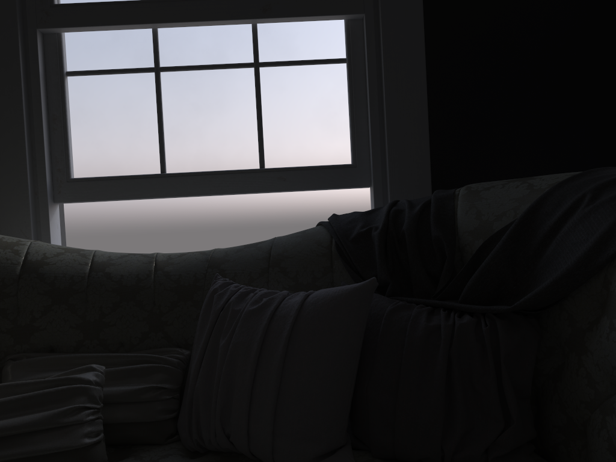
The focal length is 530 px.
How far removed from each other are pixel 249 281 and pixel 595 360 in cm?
98

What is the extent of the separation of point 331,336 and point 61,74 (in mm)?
1747

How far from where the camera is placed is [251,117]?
7.59ft

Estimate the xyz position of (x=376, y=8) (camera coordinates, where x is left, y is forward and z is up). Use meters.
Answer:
(-0.29, 2.25, 0.99)

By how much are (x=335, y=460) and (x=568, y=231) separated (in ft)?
2.51

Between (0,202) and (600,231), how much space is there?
217 centimetres

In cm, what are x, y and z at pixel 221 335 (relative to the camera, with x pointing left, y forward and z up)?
(23, 141, -25)

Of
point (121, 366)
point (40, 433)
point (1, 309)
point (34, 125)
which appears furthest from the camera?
point (34, 125)

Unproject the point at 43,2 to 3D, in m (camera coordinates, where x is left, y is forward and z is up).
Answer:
(1.09, 2.21, 0.99)

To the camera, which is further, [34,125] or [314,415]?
[34,125]

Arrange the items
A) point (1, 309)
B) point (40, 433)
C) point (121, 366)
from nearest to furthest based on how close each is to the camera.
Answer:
point (40, 433)
point (121, 366)
point (1, 309)

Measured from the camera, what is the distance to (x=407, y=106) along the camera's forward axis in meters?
2.22

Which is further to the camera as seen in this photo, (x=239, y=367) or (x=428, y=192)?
(x=428, y=192)

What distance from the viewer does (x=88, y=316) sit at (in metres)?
1.65

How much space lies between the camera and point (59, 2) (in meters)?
2.23

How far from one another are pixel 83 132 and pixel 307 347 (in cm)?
158

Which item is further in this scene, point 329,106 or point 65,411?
point 329,106

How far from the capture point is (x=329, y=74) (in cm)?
232

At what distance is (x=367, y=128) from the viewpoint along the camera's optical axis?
230 centimetres

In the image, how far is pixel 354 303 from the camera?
1.33m

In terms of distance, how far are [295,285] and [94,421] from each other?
67 cm

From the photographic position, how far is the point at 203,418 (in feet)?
4.44

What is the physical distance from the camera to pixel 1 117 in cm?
219
